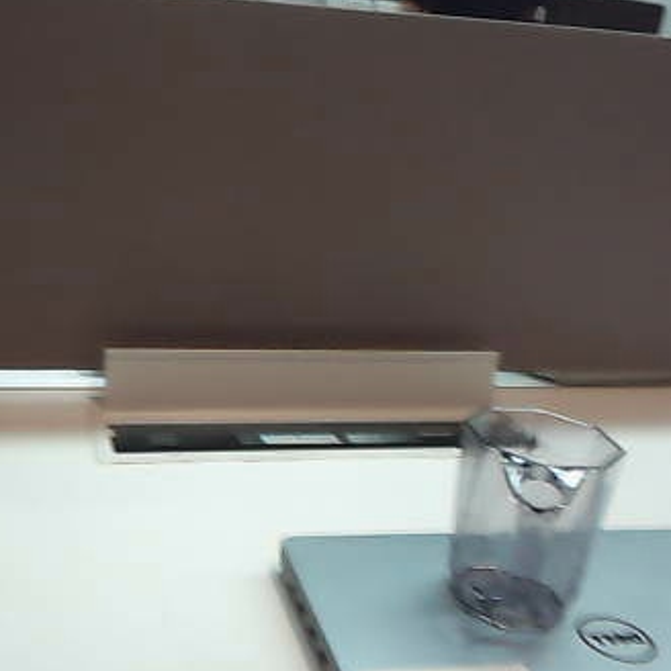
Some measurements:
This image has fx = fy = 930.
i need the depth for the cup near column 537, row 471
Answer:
0.464 meters
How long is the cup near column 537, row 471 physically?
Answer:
0.125 meters
